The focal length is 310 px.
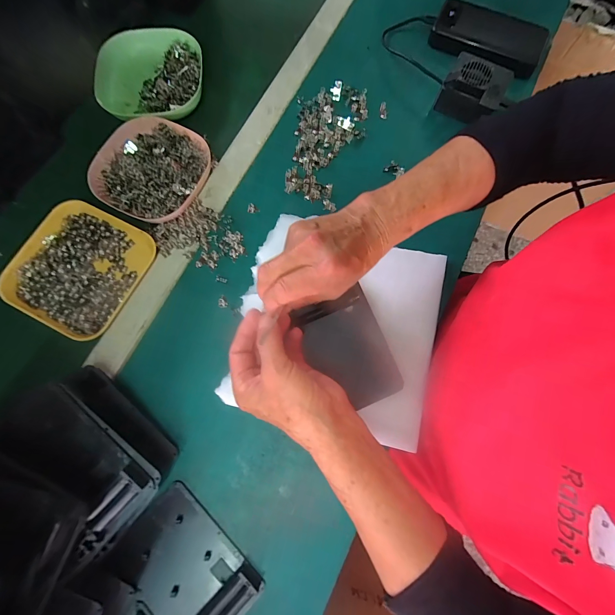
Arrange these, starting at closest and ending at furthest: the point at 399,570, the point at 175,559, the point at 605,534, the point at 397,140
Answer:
1. the point at 605,534
2. the point at 399,570
3. the point at 175,559
4. the point at 397,140

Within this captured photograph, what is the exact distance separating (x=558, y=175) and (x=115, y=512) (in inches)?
19.96

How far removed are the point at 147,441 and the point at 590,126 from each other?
0.508m

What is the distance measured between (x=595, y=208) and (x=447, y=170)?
0.374 feet

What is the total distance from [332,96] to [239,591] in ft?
1.917

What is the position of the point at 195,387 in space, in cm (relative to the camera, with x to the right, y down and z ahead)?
(-12.8, 9.1, 35.0)

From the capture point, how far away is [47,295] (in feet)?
1.189

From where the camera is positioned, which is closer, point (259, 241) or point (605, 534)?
point (605, 534)

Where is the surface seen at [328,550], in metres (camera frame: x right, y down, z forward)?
(0.021, 0.240, 0.304)

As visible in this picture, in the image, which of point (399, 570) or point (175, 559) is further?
point (175, 559)

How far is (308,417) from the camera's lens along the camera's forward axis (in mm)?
219

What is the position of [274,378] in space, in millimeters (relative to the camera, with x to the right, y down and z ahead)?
(-25, 53, 228)

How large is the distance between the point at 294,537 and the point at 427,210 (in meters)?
0.340

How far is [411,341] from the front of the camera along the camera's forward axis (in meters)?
0.354

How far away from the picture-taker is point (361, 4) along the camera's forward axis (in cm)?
48.0

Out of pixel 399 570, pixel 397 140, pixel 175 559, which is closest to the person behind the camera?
pixel 399 570

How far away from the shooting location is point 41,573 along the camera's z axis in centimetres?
22.3

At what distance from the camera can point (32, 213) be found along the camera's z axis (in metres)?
0.408

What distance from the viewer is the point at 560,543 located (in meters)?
0.182

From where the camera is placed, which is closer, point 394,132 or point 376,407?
point 376,407

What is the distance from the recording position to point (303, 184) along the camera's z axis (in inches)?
15.64

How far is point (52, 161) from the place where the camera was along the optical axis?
0.418 metres

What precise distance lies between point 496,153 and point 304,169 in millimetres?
220
